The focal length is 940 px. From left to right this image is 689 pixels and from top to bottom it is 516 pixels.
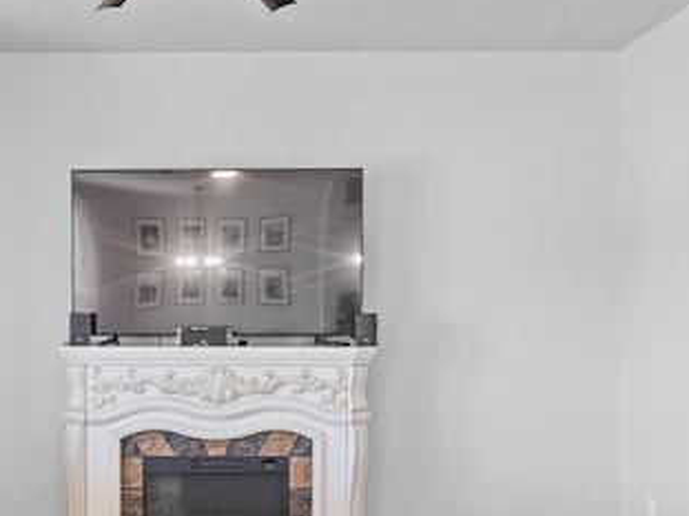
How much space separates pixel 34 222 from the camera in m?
4.87

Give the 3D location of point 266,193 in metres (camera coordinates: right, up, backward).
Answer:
(-0.40, 0.33, -4.81)

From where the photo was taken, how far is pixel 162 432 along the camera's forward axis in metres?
4.55

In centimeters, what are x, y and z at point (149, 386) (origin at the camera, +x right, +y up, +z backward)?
(-96, -63, -453)

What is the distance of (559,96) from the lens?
526cm

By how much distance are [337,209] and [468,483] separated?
64.0 inches

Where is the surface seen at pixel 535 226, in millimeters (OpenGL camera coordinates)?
(1006, 163, -5206)

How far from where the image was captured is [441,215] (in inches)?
203

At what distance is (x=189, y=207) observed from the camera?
476cm

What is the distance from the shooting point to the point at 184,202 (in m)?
4.76

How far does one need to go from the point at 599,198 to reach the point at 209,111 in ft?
7.01

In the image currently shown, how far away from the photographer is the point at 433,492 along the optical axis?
199 inches

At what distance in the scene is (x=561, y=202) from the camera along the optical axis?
5227 millimetres

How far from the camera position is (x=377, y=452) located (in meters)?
5.02

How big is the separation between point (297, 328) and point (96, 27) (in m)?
1.80

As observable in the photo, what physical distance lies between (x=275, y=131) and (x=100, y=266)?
1.19m

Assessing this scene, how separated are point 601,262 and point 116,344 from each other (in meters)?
2.61

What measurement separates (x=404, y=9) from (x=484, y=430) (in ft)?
7.30
